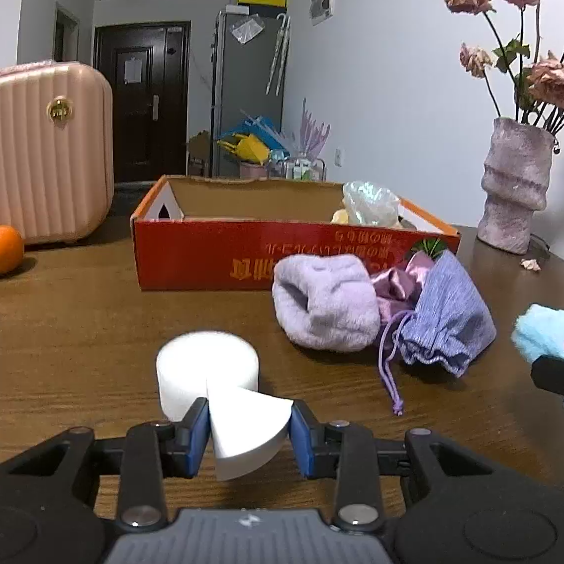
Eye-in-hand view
Direction check: does moving the white foam wedge to the purple vase mean going left or right in the image?
Right.

The purple drawstring bag at 442,313 needs to end up where the red cardboard box at 253,253 is; how far left/right, up/down and forward/back should it go by the camera's axes? (in millimeters)
Left 136 mm, up 53 mm, forward 84 mm.

From the camera's view, to reach the fluffy lilac pouch, which way must the purple vase travel horizontally?
Left.

Versus the purple vase, is the fluffy lilac pouch closer or farther in camera depth?
Closer.

vertically in the picture, does the purple vase go down or up to reach the white foam wedge?
Down.

